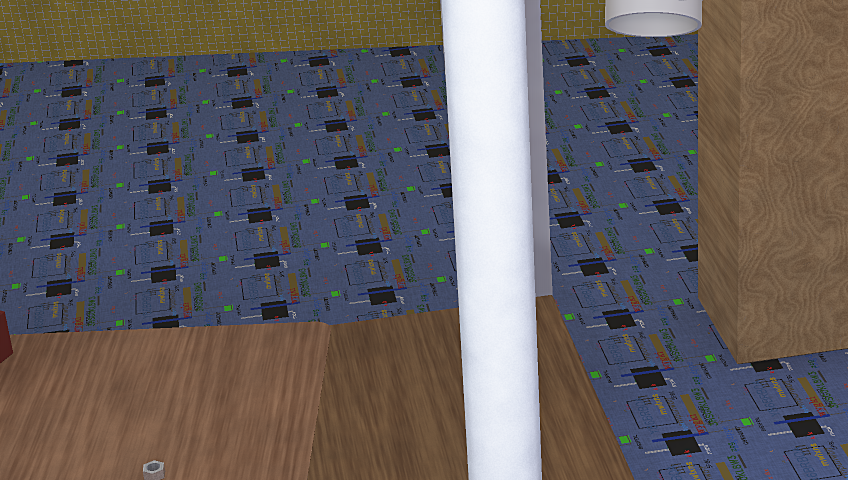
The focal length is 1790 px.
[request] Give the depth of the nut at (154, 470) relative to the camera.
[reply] About 1.42m.
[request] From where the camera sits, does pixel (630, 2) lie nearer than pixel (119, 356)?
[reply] Yes.
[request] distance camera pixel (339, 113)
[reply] About 3.91m.
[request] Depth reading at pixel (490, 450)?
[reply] About 0.94m.
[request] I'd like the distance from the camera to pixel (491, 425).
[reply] About 0.93m.
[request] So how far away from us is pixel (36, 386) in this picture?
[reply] About 1.55m.
